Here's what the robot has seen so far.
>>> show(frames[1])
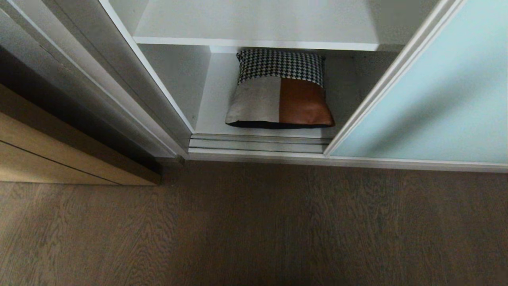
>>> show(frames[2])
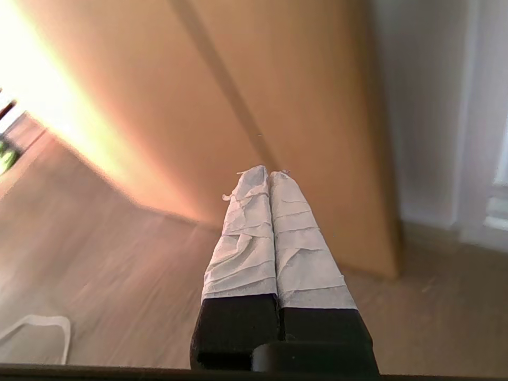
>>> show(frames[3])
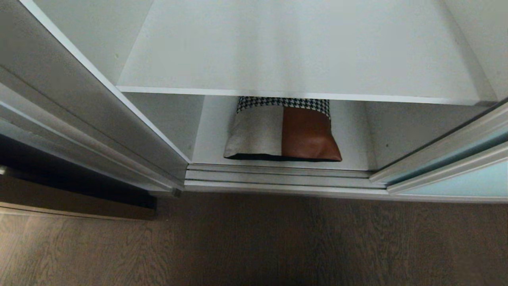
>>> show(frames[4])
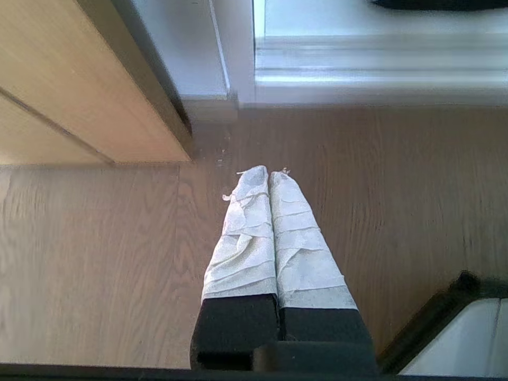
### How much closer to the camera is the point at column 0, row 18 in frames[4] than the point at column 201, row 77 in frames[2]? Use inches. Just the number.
6.6

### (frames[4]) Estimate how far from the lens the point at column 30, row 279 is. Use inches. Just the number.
24.2

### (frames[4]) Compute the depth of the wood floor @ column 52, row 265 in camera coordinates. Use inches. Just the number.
24.4

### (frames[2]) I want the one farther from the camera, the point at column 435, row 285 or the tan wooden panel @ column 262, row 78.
point at column 435, row 285

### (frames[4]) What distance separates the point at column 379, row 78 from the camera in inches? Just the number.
24.3

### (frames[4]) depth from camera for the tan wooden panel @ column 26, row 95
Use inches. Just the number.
14.7

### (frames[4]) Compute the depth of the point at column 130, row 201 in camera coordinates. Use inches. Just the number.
25.4

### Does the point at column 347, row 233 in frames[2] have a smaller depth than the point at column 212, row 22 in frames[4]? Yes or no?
no

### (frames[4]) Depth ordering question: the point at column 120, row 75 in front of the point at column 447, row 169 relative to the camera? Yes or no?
yes

